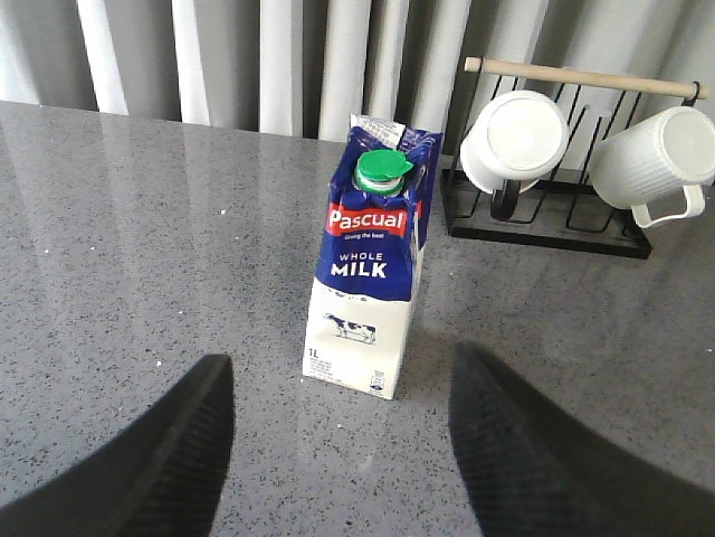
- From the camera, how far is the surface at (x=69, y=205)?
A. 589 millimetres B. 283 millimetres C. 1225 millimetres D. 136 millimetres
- A
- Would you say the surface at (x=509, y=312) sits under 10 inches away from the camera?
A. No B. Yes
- A
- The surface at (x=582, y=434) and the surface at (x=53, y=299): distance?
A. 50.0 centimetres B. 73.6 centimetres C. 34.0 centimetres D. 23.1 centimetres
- A
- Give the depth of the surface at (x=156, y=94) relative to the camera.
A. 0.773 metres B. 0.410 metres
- A
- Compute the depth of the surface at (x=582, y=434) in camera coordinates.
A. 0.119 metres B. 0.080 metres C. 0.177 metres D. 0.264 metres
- B
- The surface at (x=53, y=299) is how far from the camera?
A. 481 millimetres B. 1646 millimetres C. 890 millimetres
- A
